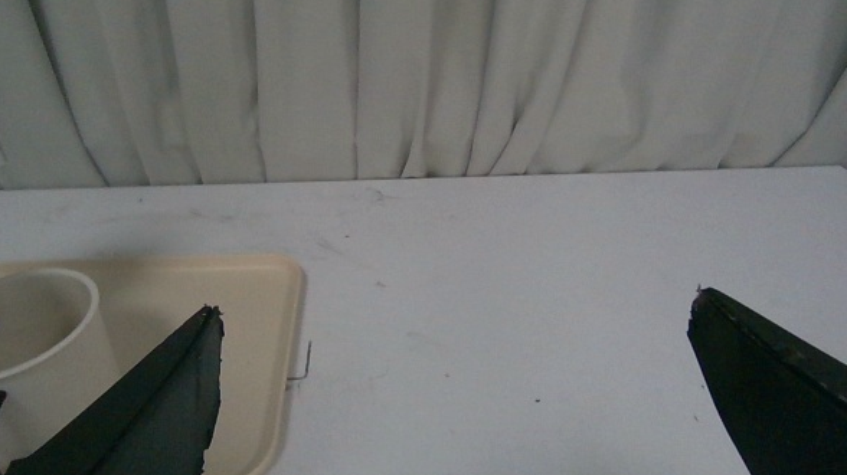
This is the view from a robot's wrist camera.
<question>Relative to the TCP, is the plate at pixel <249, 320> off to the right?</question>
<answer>no</answer>
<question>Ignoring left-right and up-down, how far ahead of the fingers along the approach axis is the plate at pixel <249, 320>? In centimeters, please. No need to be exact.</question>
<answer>27 cm</answer>
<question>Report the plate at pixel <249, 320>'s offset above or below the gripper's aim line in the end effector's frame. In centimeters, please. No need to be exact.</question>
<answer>down: 26 cm</answer>
